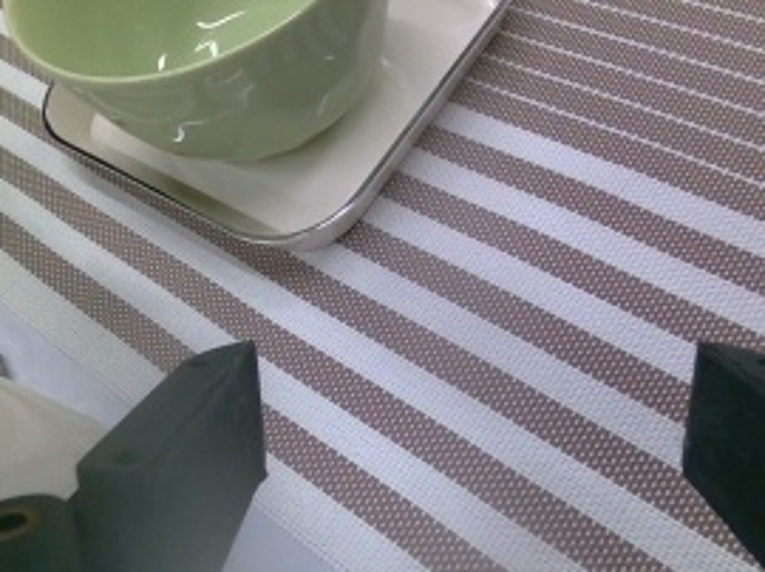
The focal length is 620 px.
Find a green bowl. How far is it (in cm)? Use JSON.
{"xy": [225, 77], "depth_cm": 16.0}
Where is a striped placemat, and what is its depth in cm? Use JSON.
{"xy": [704, 171], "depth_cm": 19.2}
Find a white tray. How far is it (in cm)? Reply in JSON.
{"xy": [287, 202], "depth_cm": 21.4}
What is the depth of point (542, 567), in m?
0.156
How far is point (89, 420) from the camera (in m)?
0.186
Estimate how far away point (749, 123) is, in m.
0.196
